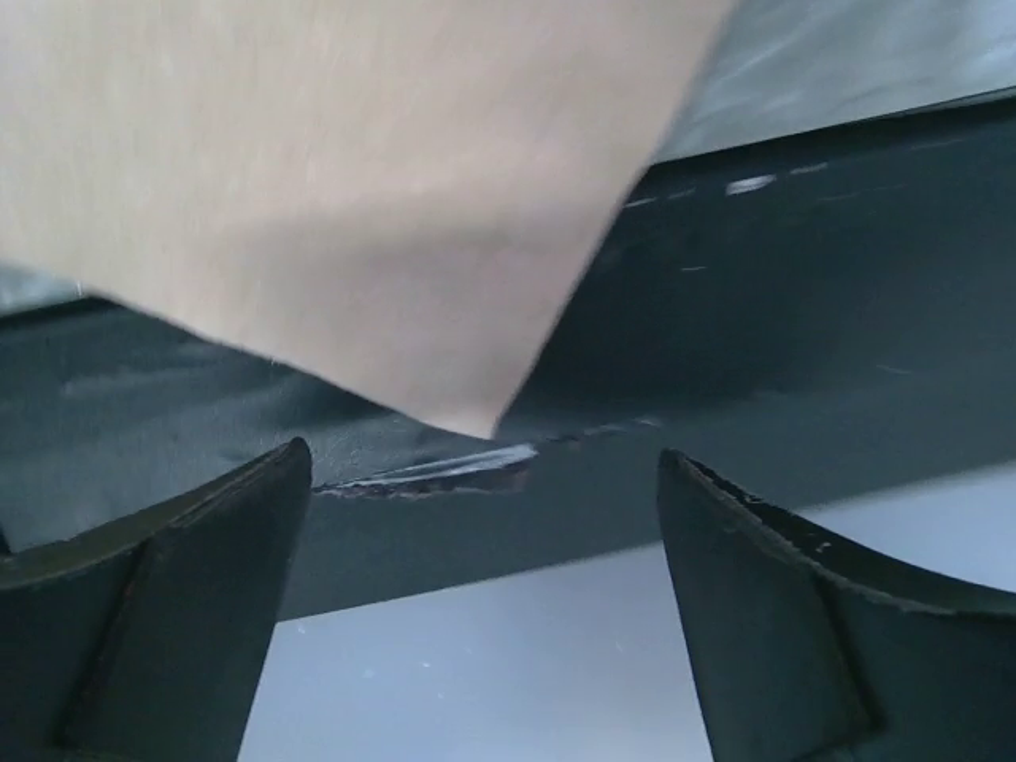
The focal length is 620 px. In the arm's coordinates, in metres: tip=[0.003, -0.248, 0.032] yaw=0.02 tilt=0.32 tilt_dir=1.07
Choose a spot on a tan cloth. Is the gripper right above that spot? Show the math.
Tan cloth: pixel (361, 191)
Spot straight below the gripper: (471, 405)
Error right in the picture ≈ -0.021 m
Error up in the picture ≈ 0.058 m
Picture right, in the arm's axes = (cos(yaw), sin(yaw)) = (cos(0.02), sin(0.02)) = (1.000, 0.020)
Picture up, in the arm's axes = (-sin(yaw), cos(yaw)) = (-0.020, 1.000)
Move = error right × picture right + error up × picture up = -0.021 × (1.000, 0.020) + 0.058 × (-0.020, 1.000) = (-0.022, 0.058) m
Target = tip + move = (0.003, -0.248) + (-0.022, 0.058) = (-0.019, -0.190) m
Distance to move = √((-0.022)² + 0.058²) = 0.062 m
Lined up (within 0.02 m)? 0.062 ≥ 0.02, so no
